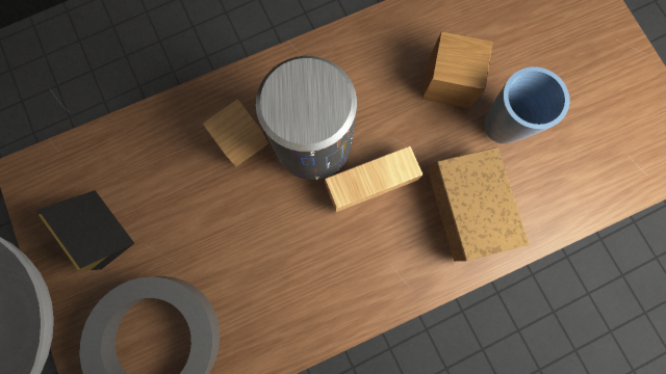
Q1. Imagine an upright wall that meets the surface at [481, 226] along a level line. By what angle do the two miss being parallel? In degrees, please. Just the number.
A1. 90

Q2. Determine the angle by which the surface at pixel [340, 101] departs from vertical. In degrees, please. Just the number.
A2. 90

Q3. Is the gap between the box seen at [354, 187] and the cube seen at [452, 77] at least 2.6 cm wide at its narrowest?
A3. Yes

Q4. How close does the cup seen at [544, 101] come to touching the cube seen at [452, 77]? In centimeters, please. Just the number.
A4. 1.2

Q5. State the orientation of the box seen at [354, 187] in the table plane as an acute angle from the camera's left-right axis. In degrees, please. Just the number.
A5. 22

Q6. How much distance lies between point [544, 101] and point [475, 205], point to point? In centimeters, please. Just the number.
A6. 11.2

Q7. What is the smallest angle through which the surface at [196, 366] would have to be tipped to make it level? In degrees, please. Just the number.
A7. 0

